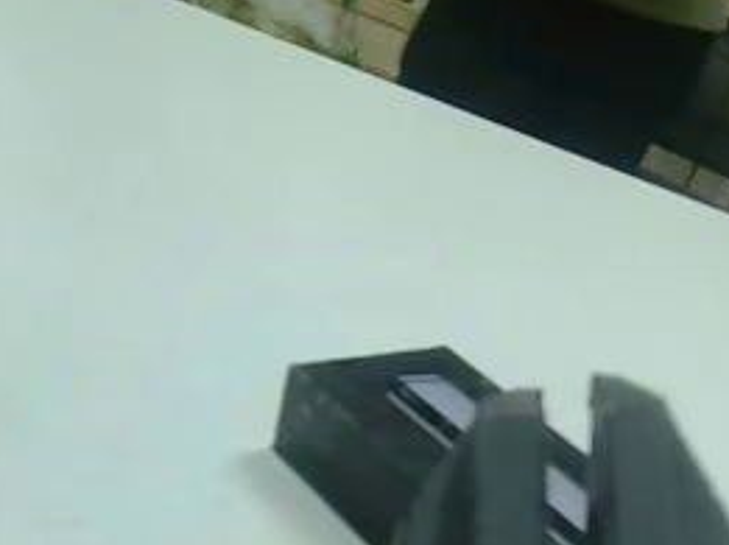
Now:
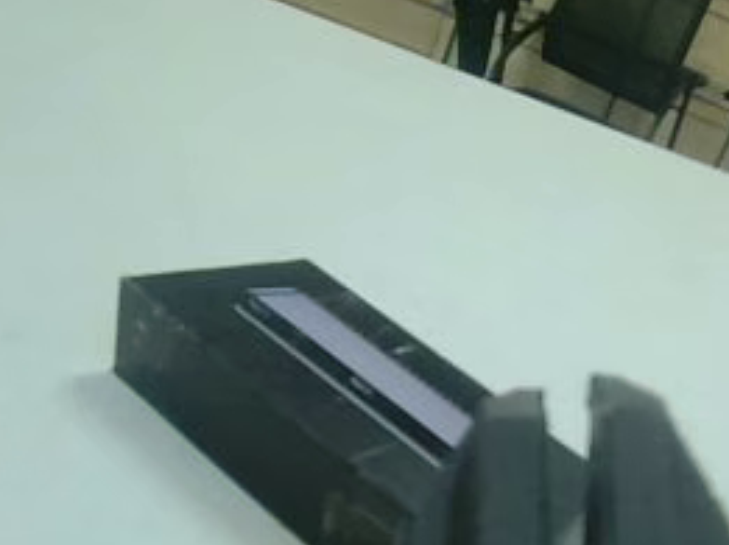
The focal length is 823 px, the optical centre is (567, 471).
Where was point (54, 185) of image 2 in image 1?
[210, 265]
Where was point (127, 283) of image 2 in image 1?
[295, 370]
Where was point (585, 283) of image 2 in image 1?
[692, 363]
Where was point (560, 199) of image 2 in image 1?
[663, 277]
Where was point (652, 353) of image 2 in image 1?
out of view
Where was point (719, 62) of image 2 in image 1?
out of view
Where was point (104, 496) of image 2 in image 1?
out of view
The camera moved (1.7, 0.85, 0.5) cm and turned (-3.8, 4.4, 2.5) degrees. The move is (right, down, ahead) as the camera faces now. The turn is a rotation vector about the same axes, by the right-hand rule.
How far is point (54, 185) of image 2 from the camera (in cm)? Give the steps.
In image 1: (210, 265)
Lens distortion: small
Corrected for the turn = (210, 265) rotated by (3.8, -4.4, -2.5) degrees = (114, 215)
Disparity in x = 114 - 54 = 60 px
Pixels from centre = 114 - 567 = -453 px
Depth = (focal length · move right - pixels from centre · move ahead) / disparity = (823 · 1.7 - (-453) · 0.5) / 60 = (1399.1 - (-226.5)) / 60 = 1625.6 / 60 = 27.1 cm
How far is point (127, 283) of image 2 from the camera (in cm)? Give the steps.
In image 1: (295, 370)
Lens distortion: small
Corrected for the turn = (295, 370) rotated by (3.8, -4.4, -2.5) degrees = (214, 324)
Disparity in x = 214 - 127 = 87 px
Pixels from centre = 214 - 567 = -353 px
Depth = (focal length · move right - pixels from centre · move ahead) / disparity = (823 · 1.7 - (-353) · 0.5) / 87 = (1399.1 - (-176.5)) / 87 = 1575.6 / 87 = 18.1 cm
